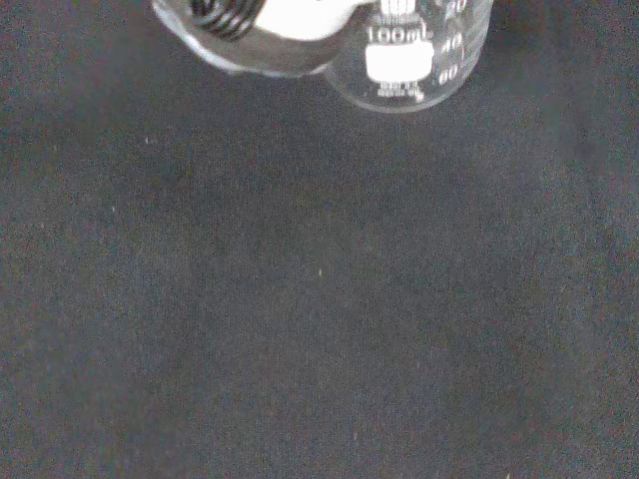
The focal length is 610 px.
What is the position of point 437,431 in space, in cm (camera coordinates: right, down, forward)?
(2.7, 4.4, 14.1)

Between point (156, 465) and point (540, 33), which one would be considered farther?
point (540, 33)

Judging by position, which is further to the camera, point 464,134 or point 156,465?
point 464,134

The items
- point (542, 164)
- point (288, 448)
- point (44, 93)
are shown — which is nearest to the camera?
point (288, 448)

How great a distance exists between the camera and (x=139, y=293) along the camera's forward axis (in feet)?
0.533

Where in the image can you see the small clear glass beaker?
(413, 54)

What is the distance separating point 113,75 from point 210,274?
77 millimetres

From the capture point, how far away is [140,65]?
0.632 ft

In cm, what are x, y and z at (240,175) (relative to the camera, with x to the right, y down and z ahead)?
(-2.3, -1.9, 17.3)

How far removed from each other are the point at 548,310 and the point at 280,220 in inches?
2.86

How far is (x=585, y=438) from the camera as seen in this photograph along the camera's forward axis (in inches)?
5.43

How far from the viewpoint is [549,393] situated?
0.142 metres

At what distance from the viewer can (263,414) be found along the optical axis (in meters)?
0.147

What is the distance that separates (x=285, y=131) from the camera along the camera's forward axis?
178 millimetres

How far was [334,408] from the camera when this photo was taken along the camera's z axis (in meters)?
0.146

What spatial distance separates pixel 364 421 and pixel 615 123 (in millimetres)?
105

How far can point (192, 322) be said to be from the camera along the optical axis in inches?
6.21

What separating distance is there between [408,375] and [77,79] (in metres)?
0.136
